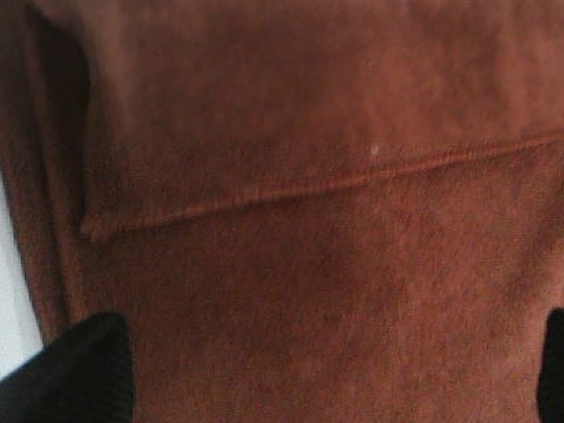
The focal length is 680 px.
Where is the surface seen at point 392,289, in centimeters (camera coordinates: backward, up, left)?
(-23.6, -2.7, -3.9)

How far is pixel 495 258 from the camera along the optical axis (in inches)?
10.18

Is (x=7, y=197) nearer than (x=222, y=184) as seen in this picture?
Yes

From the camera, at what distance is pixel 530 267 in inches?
10.49

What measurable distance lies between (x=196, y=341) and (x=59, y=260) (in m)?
0.04

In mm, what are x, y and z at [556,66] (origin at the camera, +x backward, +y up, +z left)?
(-274, 61, -114)

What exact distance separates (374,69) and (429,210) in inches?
2.19

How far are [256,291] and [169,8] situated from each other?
0.09 m

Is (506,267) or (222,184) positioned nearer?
(222,184)

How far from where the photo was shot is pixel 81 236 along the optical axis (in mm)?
192

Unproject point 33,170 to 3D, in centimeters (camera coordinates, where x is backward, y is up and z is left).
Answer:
(-18.8, 1.1, 6.6)

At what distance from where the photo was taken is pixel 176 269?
20.3 centimetres

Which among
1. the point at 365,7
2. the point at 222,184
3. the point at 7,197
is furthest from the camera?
the point at 365,7

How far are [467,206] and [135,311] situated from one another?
0.422 feet

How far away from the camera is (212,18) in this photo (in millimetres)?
214

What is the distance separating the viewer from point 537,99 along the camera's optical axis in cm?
26.9

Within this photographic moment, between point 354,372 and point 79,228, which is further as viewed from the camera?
point 354,372

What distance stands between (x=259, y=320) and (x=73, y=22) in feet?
0.34

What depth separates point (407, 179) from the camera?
0.24m

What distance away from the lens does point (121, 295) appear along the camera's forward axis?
196 millimetres

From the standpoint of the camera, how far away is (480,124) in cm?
25.7

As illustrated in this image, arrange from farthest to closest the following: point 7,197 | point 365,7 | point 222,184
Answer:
point 365,7 → point 222,184 → point 7,197

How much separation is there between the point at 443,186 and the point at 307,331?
0.252 feet
